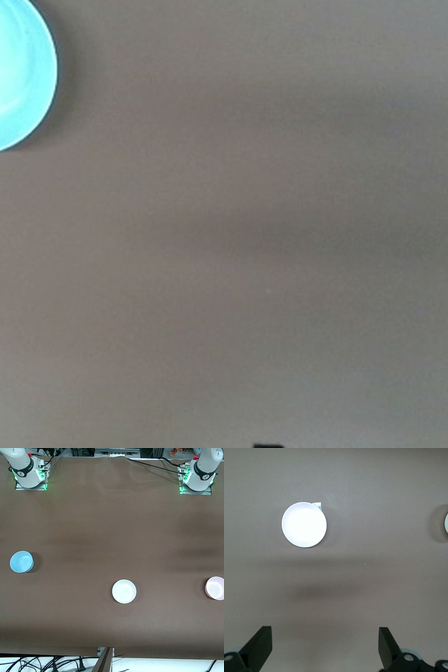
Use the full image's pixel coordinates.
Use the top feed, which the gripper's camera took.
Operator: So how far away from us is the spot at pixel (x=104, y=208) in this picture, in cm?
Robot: Around 50.2 centimeters
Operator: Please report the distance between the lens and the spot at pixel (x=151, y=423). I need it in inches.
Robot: Around 23.4 inches
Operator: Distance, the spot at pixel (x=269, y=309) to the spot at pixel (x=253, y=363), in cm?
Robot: Around 5.6 centimeters
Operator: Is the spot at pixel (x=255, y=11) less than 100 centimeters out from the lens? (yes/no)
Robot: Yes
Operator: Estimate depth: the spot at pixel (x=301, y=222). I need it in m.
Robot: Around 0.540 meters
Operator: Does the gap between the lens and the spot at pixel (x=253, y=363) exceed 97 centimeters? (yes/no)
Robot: No
